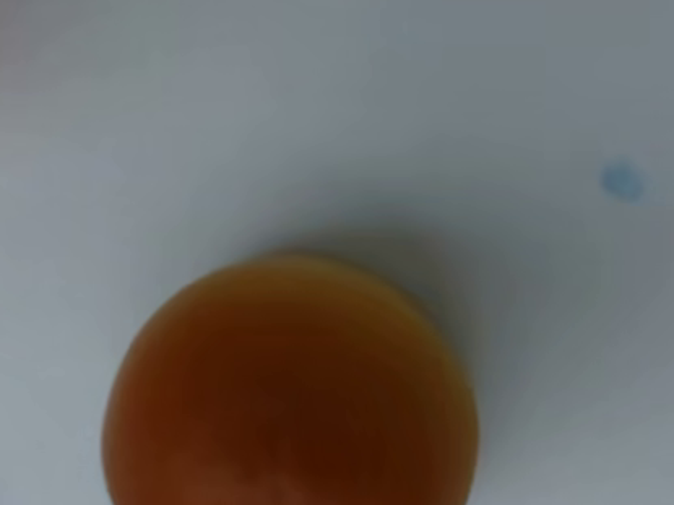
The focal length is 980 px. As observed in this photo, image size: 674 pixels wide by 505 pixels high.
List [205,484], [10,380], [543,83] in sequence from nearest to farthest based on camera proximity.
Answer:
[205,484] → [543,83] → [10,380]

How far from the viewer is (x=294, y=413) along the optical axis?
159 mm

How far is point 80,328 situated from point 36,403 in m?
0.02

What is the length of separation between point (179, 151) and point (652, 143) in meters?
0.10

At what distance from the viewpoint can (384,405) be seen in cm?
16.2

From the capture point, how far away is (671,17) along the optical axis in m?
0.19

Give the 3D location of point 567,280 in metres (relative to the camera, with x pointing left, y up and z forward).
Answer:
(-0.046, -0.006, 0.197)

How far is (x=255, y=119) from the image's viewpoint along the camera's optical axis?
0.661 feet

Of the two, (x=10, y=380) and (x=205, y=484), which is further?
(x=10, y=380)

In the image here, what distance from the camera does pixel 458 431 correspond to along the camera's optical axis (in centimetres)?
17.3

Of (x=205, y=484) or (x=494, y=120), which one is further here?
(x=494, y=120)

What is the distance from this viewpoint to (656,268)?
0.20 metres

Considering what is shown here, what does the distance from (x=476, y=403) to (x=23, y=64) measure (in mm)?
118

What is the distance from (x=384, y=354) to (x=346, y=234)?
1.59 inches

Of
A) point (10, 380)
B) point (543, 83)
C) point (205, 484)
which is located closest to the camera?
point (205, 484)

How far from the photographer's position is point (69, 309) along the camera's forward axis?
0.698 ft

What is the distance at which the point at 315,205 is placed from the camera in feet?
0.66

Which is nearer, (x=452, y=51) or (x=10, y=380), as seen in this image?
(x=452, y=51)

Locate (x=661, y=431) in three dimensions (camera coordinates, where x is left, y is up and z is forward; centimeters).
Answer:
(-6.6, -3.6, 19.9)

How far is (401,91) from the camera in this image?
197 mm

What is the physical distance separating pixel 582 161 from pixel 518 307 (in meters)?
0.03

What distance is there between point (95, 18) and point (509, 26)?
0.276ft

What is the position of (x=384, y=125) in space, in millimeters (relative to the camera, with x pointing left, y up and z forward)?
(-10, 26, 198)
